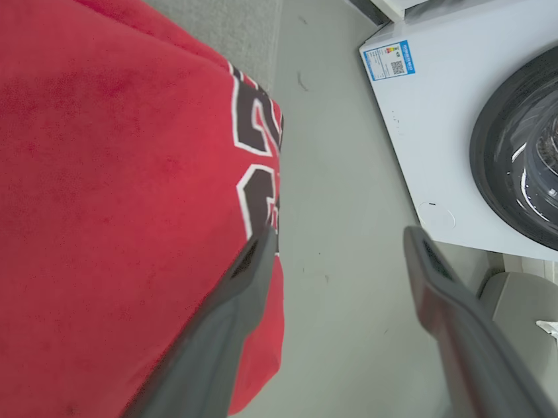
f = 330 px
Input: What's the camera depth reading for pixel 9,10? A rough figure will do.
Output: 0.09 metres
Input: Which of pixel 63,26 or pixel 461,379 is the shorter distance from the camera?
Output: pixel 461,379
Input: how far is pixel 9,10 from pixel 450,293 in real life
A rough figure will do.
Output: 0.13 metres
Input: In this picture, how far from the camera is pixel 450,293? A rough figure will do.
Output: 0.07 metres
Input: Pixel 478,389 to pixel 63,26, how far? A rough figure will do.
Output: 0.14 metres
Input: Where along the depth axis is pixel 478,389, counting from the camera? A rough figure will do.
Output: 0.06 metres
